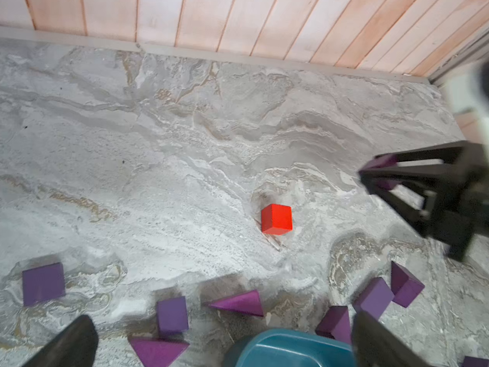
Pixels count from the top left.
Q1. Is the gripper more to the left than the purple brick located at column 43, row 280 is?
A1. No

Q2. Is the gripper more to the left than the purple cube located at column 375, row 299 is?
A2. Yes

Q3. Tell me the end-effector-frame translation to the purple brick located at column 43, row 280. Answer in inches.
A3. Go 6.5 inches left, 3.8 inches down and 4.3 inches forward.

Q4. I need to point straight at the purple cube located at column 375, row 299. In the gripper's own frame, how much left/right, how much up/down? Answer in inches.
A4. The sideways and vertical offset from the gripper's axis to the purple cube located at column 375, row 299 is 7.9 inches right and 8.0 inches down.

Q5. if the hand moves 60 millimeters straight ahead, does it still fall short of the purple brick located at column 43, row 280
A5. Yes

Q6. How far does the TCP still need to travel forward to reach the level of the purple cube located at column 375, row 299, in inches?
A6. About 6.9 inches along the axis.

